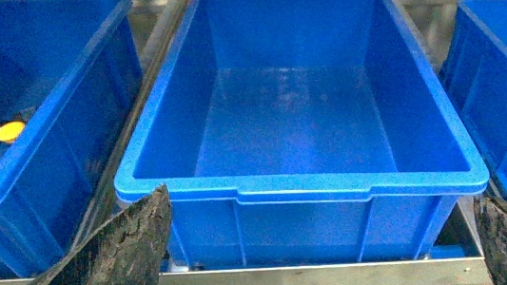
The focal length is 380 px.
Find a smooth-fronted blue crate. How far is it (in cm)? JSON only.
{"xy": [302, 132], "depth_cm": 65.8}
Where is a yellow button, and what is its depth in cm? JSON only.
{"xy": [8, 132], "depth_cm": 62.7}
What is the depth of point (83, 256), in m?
0.072
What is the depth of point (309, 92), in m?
0.746
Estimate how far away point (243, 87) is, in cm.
76.1
